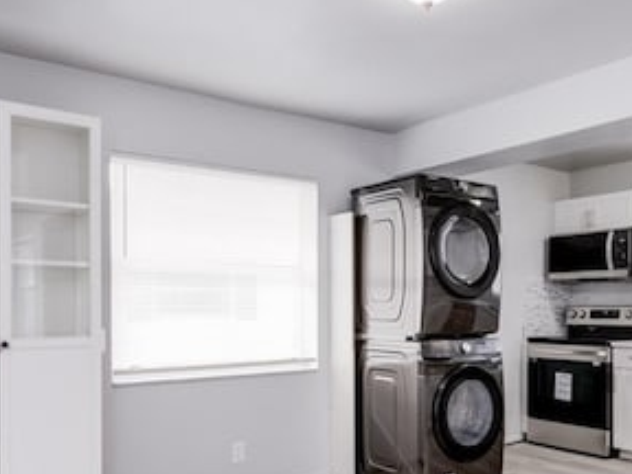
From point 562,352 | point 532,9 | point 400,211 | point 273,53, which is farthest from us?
point 562,352

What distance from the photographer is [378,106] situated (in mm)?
4212

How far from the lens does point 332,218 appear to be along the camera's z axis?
445cm

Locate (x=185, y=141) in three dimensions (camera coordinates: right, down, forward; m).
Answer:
(-0.72, -0.52, 3.95)

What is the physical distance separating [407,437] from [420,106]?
200 cm

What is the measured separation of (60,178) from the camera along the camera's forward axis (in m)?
3.20

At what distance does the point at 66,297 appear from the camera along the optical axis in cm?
313

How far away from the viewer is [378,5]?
9.30 ft

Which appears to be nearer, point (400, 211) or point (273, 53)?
point (273, 53)

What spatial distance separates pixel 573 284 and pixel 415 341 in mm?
2775

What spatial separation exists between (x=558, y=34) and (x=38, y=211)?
2438mm

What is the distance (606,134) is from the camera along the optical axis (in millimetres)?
3563

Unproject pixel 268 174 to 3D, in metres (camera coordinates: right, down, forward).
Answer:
(-0.28, -0.37, 4.25)

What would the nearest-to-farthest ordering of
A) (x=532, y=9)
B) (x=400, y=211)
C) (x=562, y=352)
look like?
(x=532, y=9) < (x=400, y=211) < (x=562, y=352)

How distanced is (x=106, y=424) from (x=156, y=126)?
5.38 feet

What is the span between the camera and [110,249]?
3684 millimetres

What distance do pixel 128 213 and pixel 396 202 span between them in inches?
60.0

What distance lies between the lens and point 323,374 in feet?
14.4

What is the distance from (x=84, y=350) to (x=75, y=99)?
1.38 meters

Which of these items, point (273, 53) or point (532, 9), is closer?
point (532, 9)

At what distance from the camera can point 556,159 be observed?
18.4 ft

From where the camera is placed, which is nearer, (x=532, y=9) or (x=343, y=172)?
(x=532, y=9)

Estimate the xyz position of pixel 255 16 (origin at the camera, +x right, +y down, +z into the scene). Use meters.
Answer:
(-0.24, -0.91, 2.97)
